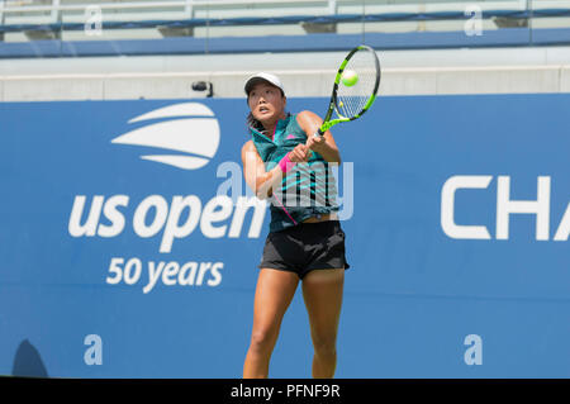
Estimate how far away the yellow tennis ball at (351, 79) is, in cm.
857.8
